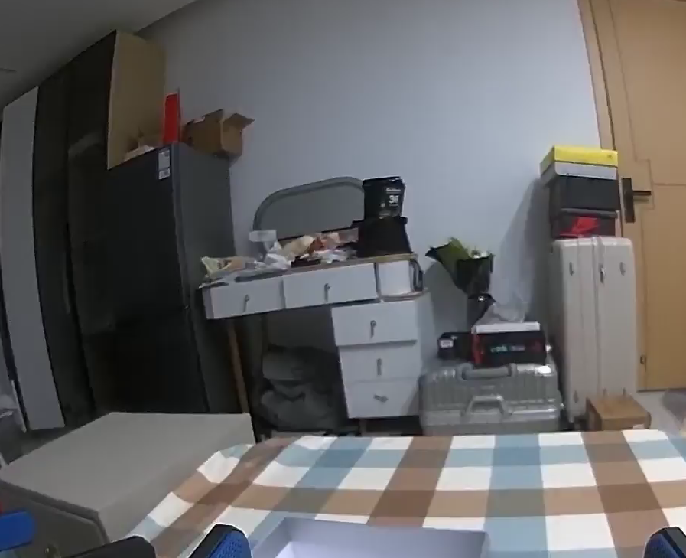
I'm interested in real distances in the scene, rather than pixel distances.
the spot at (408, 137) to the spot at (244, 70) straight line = 3.5 feet
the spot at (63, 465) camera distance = 2.1 feet
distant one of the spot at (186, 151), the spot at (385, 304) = The spot at (186, 151)
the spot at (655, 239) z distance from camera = 6.0 feet
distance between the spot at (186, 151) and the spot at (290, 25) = 3.1 feet
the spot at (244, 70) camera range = 8.2 feet
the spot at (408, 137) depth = 7.2 feet
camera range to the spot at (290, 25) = 7.9 feet
